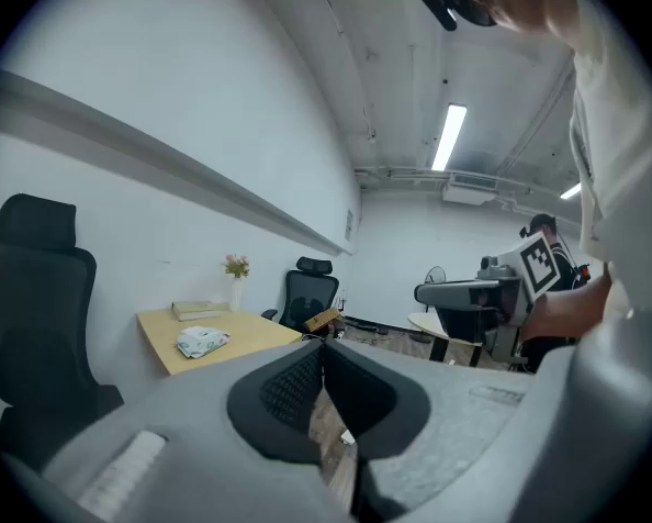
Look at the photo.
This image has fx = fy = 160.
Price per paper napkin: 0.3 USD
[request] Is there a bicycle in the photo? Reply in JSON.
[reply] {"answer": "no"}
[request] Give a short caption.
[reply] A gripper's-eye view of a white room with office chairs and a yellow-topped table.
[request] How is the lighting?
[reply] Fairly even indoor ceiling light
[request] So how far away from us is the point seen at (204, 341) in this picture? Reply in plain English.
[reply] The camera is separated from the point seen at (204, 341) by 49 centimeters.
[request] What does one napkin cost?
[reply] One napkin costs 0.3 USD.
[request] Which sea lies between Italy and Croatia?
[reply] The Adriatic Sea
